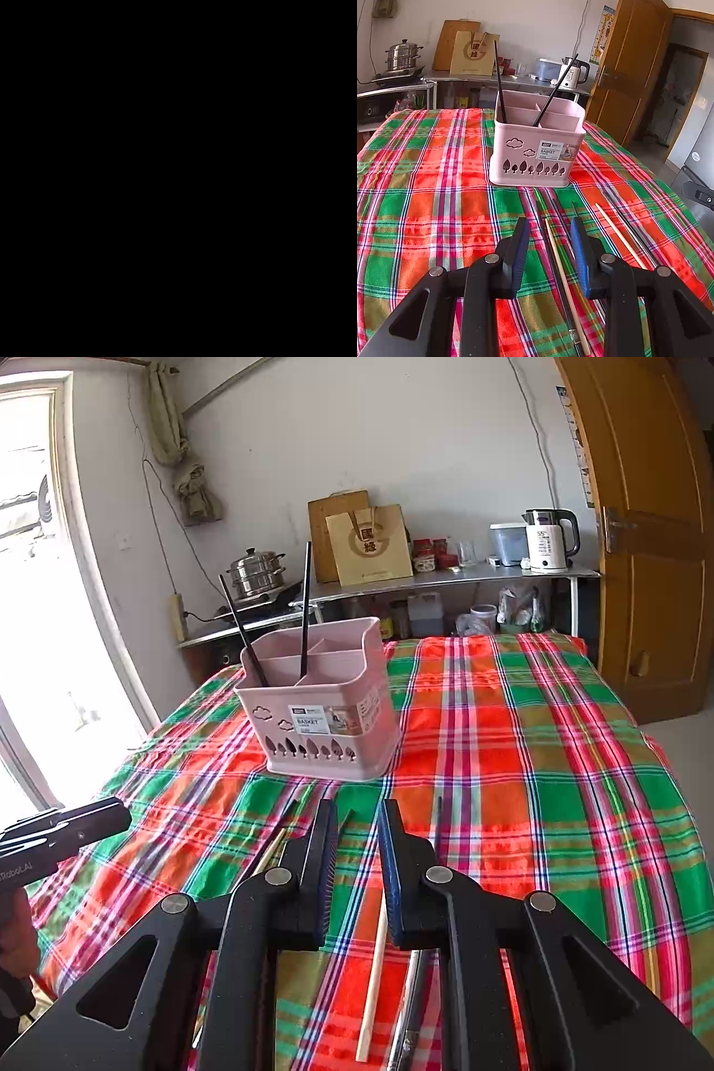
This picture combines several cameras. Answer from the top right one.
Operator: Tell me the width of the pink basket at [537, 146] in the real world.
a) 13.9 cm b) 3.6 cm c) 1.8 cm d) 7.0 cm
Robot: a)
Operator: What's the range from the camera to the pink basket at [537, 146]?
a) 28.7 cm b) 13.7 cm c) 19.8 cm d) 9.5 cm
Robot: a)
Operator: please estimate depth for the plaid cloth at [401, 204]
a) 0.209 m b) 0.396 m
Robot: a)
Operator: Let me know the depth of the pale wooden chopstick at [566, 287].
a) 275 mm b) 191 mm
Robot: b)
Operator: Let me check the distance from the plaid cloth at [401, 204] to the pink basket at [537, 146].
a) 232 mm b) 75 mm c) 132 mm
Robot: a)
